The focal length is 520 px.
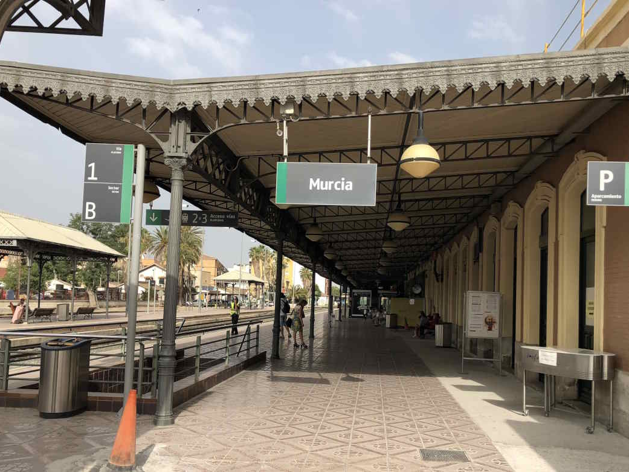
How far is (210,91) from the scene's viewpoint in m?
7.68

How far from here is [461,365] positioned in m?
14.3

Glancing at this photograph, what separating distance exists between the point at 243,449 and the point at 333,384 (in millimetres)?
4698

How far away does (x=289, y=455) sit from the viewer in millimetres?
5901

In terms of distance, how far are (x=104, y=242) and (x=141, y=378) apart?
204 ft

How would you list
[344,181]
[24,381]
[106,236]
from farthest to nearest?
[106,236]
[24,381]
[344,181]

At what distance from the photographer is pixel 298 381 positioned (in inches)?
435

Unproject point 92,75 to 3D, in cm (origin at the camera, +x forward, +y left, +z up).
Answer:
(758, 316, 228)

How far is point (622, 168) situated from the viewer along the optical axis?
21.7 feet

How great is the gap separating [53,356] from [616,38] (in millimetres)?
9366

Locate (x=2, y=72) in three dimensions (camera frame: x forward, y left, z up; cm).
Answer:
(744, 432, 227)

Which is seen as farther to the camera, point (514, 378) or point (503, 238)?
point (503, 238)

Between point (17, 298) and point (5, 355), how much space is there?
127 feet

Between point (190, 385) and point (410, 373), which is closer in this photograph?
point (190, 385)

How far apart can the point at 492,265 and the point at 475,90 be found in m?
10.3

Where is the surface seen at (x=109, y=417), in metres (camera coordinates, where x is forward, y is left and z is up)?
(7.42, 2.86, -2.53)

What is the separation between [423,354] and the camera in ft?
56.4

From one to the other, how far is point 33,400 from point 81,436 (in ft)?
6.32

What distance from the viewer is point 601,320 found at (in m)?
7.85

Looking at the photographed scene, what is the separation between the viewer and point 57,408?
7.30 m

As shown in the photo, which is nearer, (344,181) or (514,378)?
(344,181)

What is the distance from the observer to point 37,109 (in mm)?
8599

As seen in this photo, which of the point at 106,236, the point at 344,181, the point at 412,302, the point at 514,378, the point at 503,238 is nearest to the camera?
the point at 344,181
